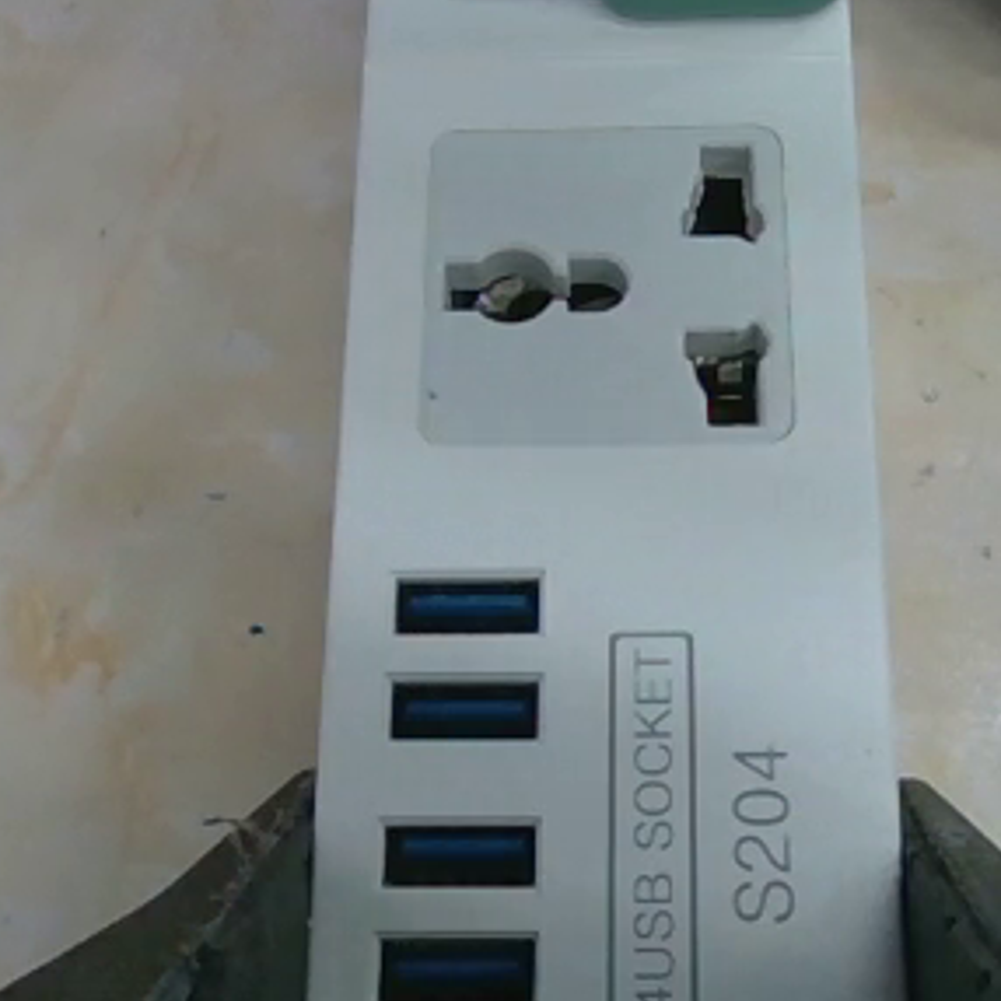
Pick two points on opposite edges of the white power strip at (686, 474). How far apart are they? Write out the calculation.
Physical span ≈ 4.7 cm
Endpoints: (341, 474), (873, 474)
Span in pixels = 873 - 341 = 532 px
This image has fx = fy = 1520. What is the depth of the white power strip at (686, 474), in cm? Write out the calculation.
Distance = focal length * physical span / span in pixels = 1520 * 4.7 / 532 = 13.4 cm
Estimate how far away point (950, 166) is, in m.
0.180
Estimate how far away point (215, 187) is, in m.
0.182
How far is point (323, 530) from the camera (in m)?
0.167
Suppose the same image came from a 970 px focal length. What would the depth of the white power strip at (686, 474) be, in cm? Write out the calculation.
Distance = focal length * physical span / span in pixels = 970 * 4.7 / 532 = 8.6 cm
